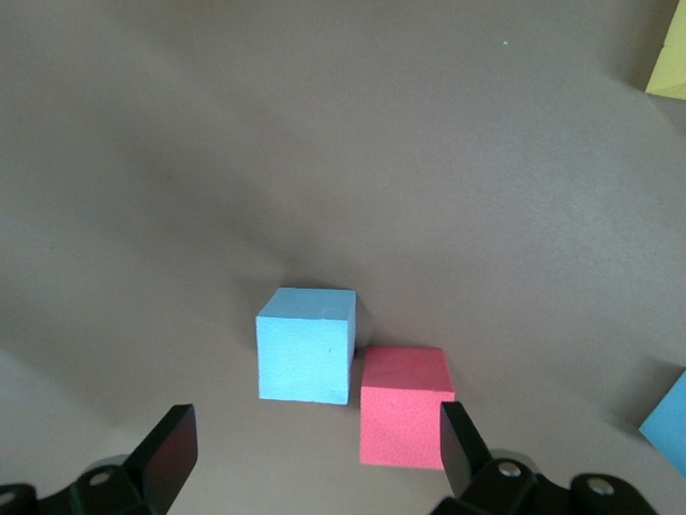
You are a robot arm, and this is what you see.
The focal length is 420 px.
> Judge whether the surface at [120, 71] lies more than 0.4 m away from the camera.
No
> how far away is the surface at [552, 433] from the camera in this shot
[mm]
327 mm.
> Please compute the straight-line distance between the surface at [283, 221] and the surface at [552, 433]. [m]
It's about 0.269 m.
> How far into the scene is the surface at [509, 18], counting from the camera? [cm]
Depth: 25.9 cm.
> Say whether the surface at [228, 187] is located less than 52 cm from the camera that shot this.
Yes
